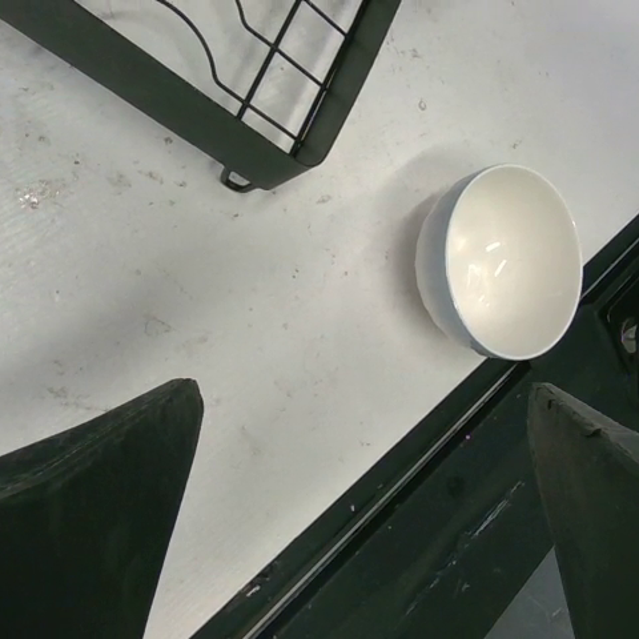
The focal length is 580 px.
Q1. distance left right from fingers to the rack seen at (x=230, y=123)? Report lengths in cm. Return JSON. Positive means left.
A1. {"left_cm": 6.0}

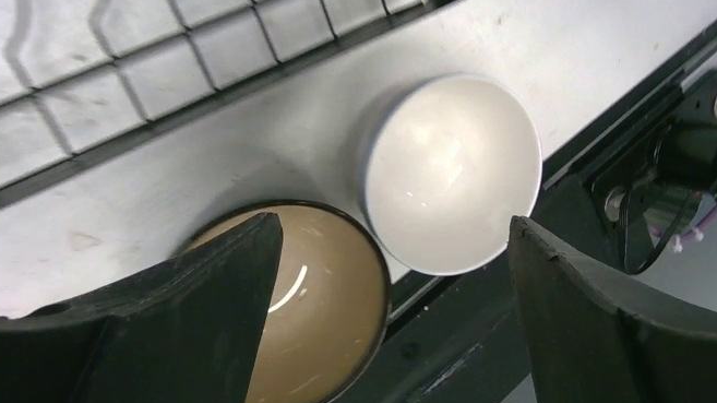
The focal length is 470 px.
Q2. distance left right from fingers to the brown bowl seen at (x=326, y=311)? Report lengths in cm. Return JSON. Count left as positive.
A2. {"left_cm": 4.6}

